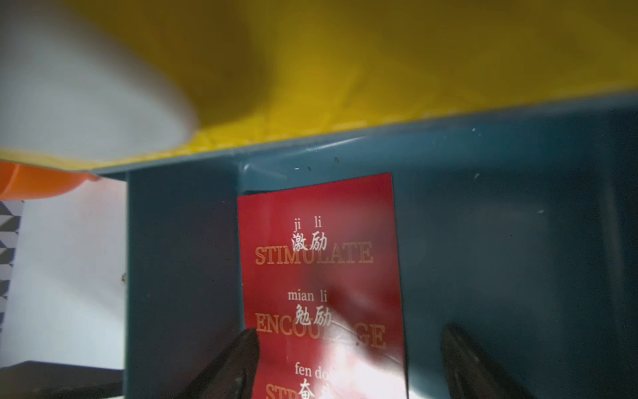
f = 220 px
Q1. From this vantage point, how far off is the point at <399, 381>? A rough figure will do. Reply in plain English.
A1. I'd say 10 centimeters.

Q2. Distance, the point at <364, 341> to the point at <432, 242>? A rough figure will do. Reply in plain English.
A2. They're about 5 centimeters apart.

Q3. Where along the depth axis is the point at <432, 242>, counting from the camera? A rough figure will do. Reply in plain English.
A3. Its depth is about 10 centimeters.

